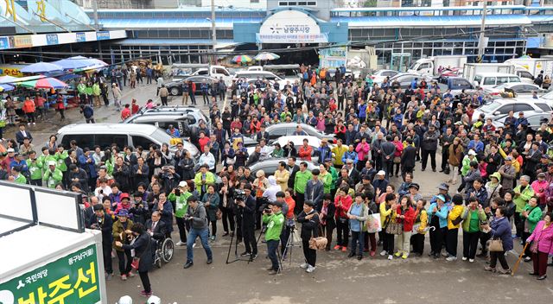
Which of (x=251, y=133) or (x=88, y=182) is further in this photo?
(x=251, y=133)

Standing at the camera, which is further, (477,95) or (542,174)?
(477,95)

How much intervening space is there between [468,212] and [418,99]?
41.5 feet

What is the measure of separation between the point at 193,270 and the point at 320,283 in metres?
2.54

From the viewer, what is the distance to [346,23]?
38469 mm

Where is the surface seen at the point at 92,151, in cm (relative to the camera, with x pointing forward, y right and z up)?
(1408, -539, 1)

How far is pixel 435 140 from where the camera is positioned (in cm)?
1515

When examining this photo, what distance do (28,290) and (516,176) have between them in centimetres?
1173

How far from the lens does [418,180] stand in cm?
1501

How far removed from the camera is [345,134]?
1630 centimetres

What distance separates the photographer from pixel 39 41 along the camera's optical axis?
91.5ft

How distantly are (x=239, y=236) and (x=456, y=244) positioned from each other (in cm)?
461

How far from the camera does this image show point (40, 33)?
2977 centimetres

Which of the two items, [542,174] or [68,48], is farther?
[68,48]

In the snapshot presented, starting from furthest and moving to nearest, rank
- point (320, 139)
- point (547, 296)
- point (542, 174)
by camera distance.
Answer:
point (320, 139)
point (542, 174)
point (547, 296)

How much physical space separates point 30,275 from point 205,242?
5.34m

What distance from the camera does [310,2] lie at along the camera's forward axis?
41500 millimetres

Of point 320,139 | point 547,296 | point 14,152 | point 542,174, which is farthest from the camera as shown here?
point 320,139

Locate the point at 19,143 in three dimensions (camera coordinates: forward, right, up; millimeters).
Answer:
(16016, -8549, 273)

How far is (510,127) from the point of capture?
15.6 m

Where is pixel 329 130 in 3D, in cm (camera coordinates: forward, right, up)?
(1723, 190, 76)

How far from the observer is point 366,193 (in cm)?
954

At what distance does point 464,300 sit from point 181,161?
776 cm
